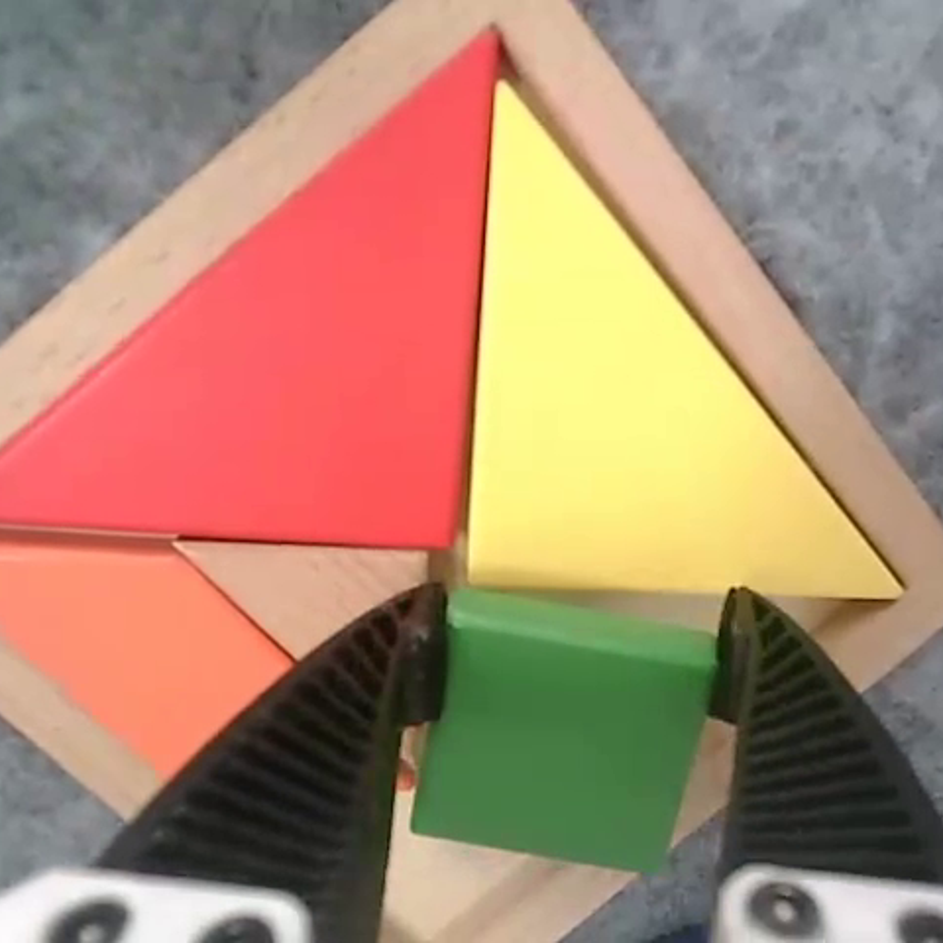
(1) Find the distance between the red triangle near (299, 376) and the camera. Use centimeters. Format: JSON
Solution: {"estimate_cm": 11.8}
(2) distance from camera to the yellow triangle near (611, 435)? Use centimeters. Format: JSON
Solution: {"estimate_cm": 12.6}
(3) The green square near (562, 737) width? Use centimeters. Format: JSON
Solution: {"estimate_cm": 3.4}
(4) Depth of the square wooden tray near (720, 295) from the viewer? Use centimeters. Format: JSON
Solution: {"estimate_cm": 12.6}
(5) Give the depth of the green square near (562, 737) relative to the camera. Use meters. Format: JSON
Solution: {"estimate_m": 0.119}
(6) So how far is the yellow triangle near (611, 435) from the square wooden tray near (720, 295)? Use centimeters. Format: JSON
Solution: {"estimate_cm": 2.5}
